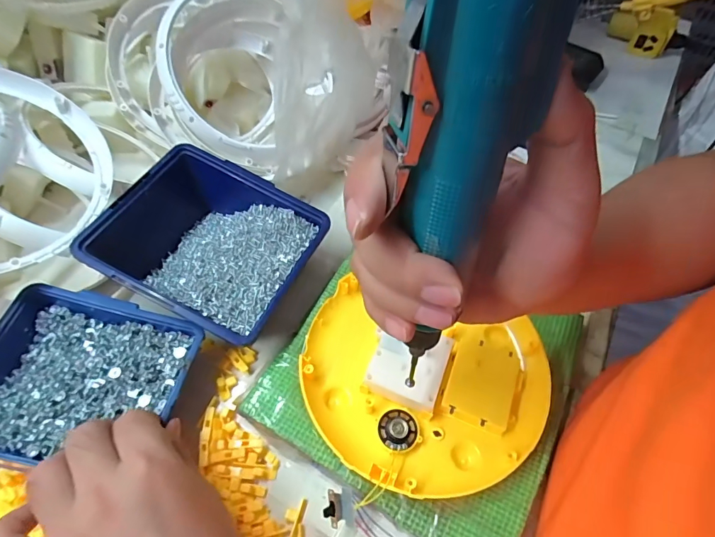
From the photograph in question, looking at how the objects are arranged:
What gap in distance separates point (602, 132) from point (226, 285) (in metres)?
0.519

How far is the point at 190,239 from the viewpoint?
1.354ft

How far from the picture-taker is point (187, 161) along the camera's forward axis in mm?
395

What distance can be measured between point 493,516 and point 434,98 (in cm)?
28.3

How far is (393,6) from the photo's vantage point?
483mm

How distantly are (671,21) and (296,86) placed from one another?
620 millimetres

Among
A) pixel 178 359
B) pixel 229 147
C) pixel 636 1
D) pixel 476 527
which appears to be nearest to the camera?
pixel 476 527

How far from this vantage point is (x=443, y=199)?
146 mm

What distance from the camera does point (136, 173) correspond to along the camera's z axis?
474mm

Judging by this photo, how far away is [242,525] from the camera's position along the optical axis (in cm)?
28.4

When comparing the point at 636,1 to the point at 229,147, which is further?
the point at 636,1

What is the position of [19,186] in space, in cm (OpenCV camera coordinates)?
(-33.6, -8.1, 41.3)

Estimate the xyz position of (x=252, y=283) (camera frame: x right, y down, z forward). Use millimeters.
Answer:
(-87, 13, 344)

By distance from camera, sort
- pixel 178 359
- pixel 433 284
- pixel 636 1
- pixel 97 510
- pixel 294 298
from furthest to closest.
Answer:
pixel 636 1, pixel 294 298, pixel 178 359, pixel 97 510, pixel 433 284

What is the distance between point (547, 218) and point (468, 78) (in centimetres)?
7.6

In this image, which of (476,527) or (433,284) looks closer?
(433,284)

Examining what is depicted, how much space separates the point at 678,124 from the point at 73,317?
0.836 metres

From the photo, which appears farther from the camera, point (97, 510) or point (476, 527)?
point (476, 527)

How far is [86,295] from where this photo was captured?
12.63 inches

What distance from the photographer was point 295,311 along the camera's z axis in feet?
1.235

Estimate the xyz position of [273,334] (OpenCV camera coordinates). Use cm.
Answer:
(-7.5, 5.8, 37.1)

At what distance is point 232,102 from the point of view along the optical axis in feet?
1.614

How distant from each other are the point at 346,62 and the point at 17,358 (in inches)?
13.99
